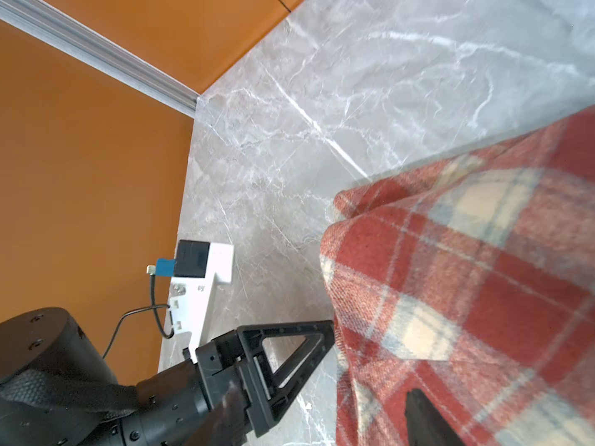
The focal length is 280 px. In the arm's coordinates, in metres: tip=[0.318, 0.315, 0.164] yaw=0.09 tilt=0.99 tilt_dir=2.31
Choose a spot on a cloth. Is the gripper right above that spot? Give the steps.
Cloth: at (521, 293)
Going straight down, the gripper lands at: (441, 366)
Gap right in the image ≈ 0.049 m
Gap up in the image ≈ 0.037 m
Image right, in the arm's axes = (cos(yaw), sin(yaw)) = (cos(0.09), sin(0.09)) = (0.996, 0.090)
Image up, in the arm's axes = (-sin(yaw), cos(yaw)) = (-0.090, 0.996)
Move = gap right * image right + gap up * image up = 0.049 * (0.996, 0.090) + 0.037 * (-0.090, 0.996) = (0.045, 0.041) m
Goal = tip + move = (0.318, 0.315) + (0.045, 0.041) = (0.363, 0.356) m
Length of the move = sqrt(0.045^2 + 0.041^2) = 0.061 m
Lined up (within 0.02 m)? 0.061 >= 0.02, so no
